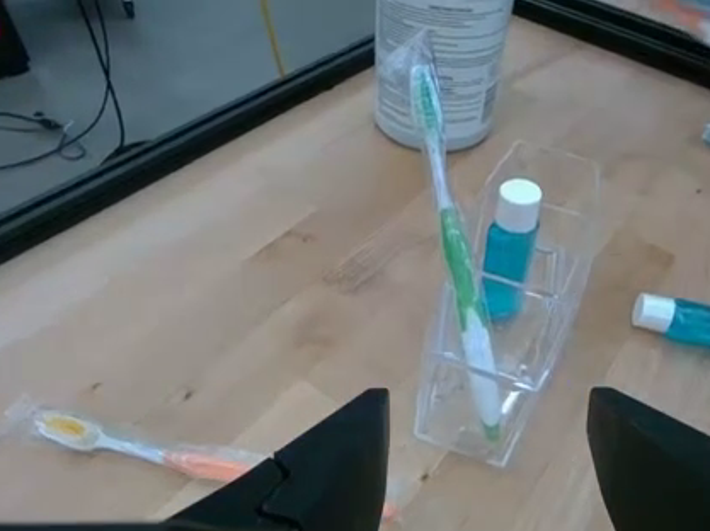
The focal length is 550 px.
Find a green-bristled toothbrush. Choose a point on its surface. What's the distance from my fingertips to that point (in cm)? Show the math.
Where the fingertips would meet: pixel (486, 406), depth ≈ 11.0 cm
Green-bristled toothbrush: pixel (424, 84), depth ≈ 24.0 cm
Ahead = object depth - fingertip depth = 24.0 - 11.0 = 13.0 cm
Right of the fingertips ≈ -1.5 cm
Down from the fingertips ≈ -11.7 cm
Total distance = √(ahead² + right² + down²) = √(13.0² + (-1.5)² + (-11.7)²) = 17.6 cm
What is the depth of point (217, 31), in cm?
234.7
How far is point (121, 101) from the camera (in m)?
1.963
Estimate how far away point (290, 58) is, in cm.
227.4
